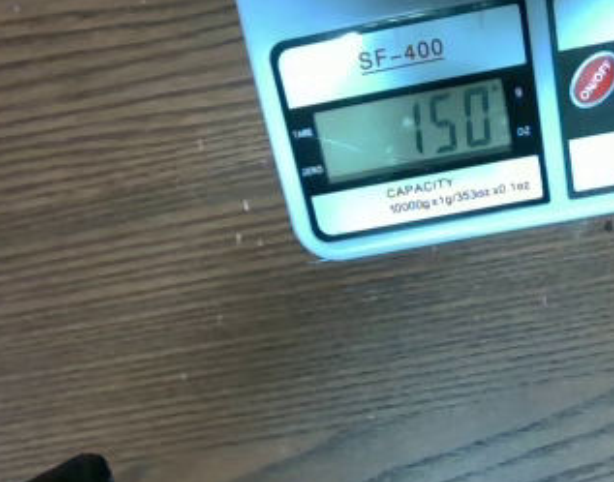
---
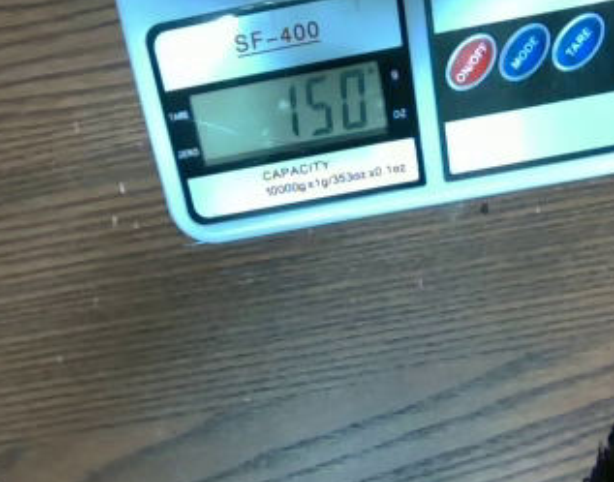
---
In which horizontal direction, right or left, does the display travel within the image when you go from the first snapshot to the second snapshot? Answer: Left.
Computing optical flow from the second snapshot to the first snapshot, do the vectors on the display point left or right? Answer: Right.
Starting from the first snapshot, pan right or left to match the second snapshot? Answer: Right.
